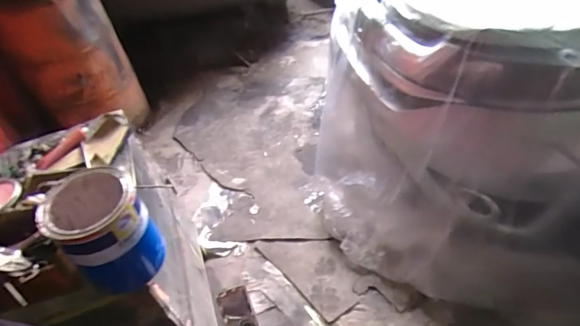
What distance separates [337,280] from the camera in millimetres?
1633

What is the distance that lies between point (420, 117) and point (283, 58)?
1604 millimetres

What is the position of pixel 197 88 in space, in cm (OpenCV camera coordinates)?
(-59.5, -47.8, 270.1)

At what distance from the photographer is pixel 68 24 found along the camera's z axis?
199.2cm

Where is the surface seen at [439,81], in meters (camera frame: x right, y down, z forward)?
(0.433, -0.237, 1.212)

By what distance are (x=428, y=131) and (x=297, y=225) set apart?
0.74 m

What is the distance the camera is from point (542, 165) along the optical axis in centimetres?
116.2

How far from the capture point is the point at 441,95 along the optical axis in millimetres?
1225

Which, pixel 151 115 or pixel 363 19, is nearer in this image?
pixel 363 19

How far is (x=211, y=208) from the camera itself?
6.517ft

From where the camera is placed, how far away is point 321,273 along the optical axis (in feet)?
5.58

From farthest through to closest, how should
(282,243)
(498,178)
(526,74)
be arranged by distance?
(282,243), (498,178), (526,74)

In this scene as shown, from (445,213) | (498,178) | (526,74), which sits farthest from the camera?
(445,213)

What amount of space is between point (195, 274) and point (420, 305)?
803mm

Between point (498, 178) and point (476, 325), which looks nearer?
point (498, 178)

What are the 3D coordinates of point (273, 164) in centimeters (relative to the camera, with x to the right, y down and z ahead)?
(-8.0, 0.7, 208.9)

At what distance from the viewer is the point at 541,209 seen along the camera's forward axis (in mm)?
1236

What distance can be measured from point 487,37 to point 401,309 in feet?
3.17

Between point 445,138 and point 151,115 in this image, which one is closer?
point 445,138

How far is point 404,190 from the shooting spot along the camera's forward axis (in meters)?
1.49

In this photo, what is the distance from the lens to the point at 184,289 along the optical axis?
3.785ft

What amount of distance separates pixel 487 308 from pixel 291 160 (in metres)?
1.09

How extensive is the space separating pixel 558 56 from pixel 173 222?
116.7 centimetres
